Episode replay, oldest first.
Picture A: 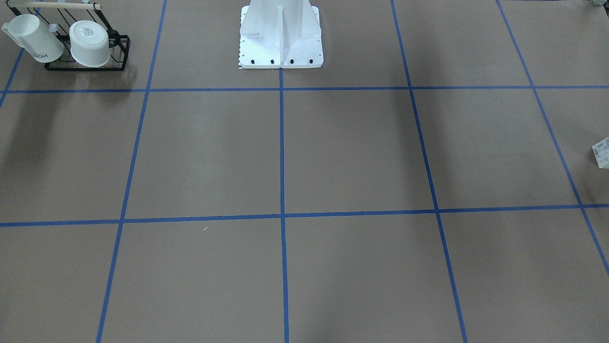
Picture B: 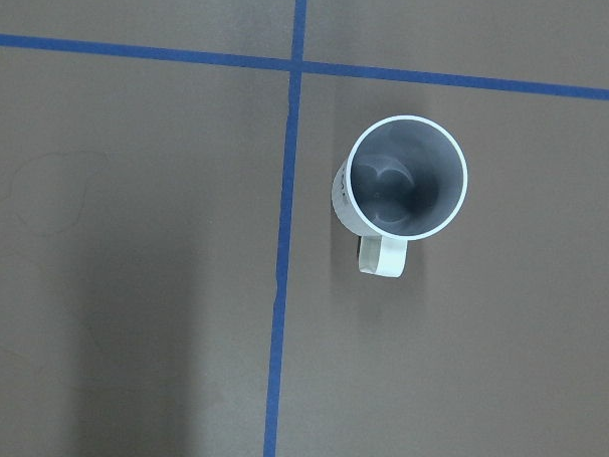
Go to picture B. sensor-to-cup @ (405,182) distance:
0.401 m
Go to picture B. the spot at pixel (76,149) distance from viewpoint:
0.385 m
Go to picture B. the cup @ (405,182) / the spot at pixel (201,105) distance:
0.186 m
